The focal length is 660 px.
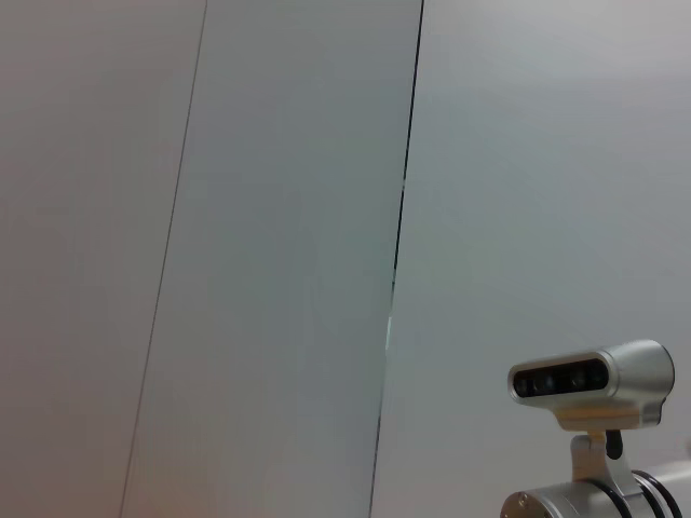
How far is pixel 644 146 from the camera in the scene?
0.782 m

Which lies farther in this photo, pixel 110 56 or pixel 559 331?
pixel 559 331

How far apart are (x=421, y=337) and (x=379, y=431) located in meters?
0.134

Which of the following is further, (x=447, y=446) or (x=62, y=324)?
(x=447, y=446)

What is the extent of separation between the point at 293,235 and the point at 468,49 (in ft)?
1.356

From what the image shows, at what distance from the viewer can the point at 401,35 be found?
91.2cm

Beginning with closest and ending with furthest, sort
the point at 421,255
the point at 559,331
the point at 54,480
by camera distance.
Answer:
the point at 54,480, the point at 559,331, the point at 421,255

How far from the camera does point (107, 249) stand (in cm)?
51.0

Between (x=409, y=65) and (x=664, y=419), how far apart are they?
55.8 centimetres

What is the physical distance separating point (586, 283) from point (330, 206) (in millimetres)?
314

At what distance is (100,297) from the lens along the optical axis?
505 millimetres

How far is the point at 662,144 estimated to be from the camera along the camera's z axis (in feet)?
2.534

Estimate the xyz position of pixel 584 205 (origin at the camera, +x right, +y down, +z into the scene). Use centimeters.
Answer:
(29.7, -6.8, 79.8)

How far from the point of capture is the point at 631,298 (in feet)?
2.466

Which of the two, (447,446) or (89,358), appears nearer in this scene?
(89,358)

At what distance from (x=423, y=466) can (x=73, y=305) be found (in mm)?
501

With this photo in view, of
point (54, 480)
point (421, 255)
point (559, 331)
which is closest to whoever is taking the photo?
point (54, 480)

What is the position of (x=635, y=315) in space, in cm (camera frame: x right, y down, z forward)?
(33.4, 6.1, 74.5)

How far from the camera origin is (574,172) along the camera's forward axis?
31.99 inches

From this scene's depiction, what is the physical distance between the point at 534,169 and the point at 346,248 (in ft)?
0.865

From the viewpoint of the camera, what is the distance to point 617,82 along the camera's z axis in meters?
0.813

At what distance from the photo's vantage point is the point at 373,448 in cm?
84.8

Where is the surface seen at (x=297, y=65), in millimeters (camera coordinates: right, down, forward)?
(-44, -213, 713)
